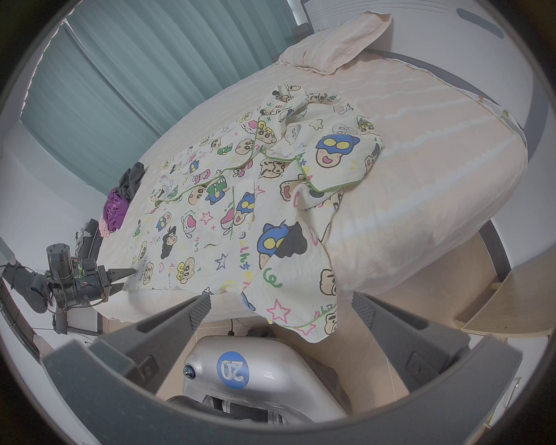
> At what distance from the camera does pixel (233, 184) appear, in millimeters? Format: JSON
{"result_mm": 239}
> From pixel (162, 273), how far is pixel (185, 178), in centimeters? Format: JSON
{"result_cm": 23.6}
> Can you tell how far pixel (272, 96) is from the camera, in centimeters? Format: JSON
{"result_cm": 28.9}
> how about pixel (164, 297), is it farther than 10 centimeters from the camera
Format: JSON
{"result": true}
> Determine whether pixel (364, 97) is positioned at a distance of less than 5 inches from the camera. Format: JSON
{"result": false}
